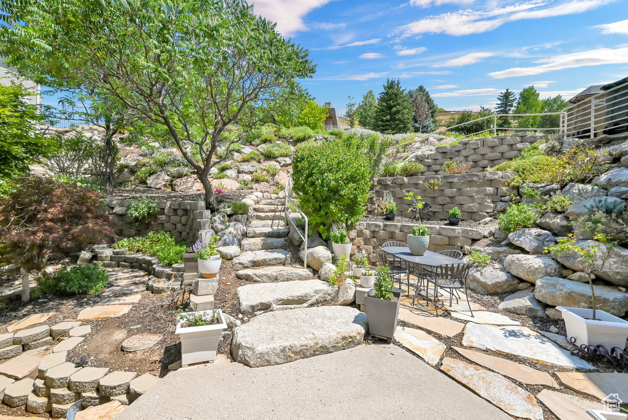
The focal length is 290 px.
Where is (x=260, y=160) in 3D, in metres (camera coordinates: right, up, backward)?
(-2.15, 2.00, -11.75)

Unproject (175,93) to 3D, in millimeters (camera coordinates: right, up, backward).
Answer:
(-2637, 2216, -5539)

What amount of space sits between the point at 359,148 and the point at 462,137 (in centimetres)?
728

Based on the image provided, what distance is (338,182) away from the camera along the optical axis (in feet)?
18.5

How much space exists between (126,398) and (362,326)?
2415 mm

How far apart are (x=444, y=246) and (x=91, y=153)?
32.8 ft

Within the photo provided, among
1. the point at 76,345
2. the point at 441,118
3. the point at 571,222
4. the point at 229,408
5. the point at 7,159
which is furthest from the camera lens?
the point at 441,118

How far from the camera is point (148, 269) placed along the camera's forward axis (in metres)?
5.95

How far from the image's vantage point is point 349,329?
3.24 meters

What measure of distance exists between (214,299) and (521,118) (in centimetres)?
3207

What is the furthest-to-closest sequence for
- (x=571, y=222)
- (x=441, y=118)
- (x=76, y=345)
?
(x=441, y=118) → (x=571, y=222) → (x=76, y=345)

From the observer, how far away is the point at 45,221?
4133mm

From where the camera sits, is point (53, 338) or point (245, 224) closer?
point (53, 338)

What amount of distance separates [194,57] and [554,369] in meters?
6.46

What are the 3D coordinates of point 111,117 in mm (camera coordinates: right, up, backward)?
(-5516, 2512, -7906)

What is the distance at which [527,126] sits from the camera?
83.9 ft

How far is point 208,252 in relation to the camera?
13.8ft

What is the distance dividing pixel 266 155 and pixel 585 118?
10172 mm

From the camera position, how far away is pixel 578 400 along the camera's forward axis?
2398 millimetres

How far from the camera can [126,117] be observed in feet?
23.0

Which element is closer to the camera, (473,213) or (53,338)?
(53,338)

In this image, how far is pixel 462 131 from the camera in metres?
20.8

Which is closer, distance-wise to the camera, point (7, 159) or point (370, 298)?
point (370, 298)
